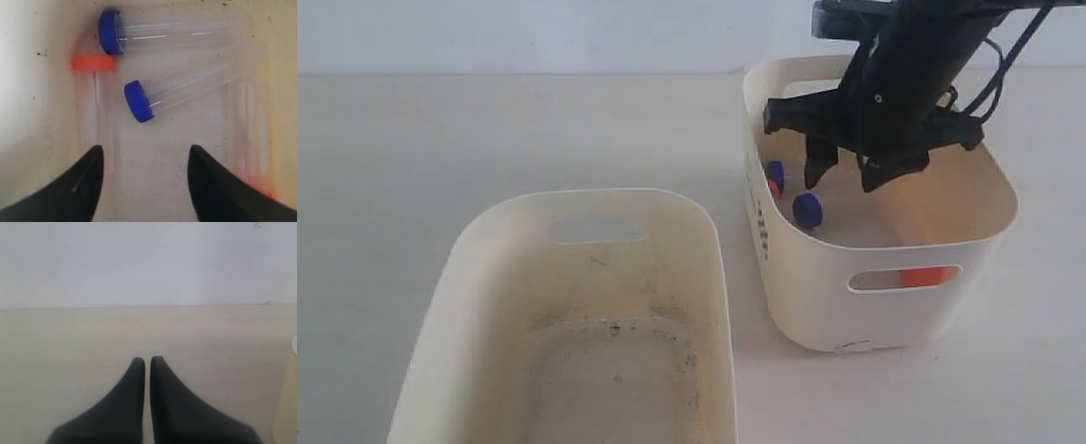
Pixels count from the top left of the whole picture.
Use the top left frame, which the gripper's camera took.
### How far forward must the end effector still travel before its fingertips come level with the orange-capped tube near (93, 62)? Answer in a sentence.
The approach-axis offset between the TCP and the orange-capped tube near (93, 62) is 0.089 m.

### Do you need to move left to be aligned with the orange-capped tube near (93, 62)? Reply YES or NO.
YES

